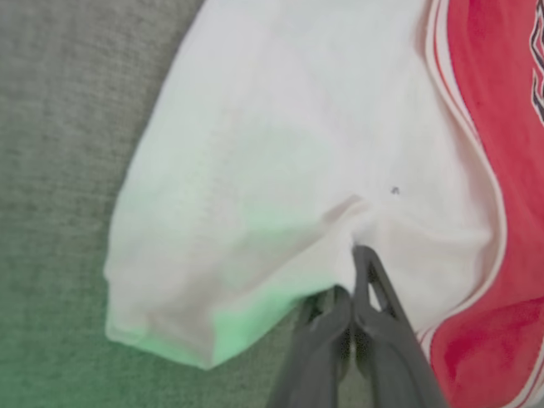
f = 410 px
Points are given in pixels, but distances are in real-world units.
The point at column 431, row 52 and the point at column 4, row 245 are 5 inches apart.
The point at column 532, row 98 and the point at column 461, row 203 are 4 inches apart.
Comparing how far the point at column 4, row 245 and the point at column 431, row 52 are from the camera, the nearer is the point at column 4, row 245.
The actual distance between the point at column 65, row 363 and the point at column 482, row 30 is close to 7 inches.
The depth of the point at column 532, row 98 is 7 inches.
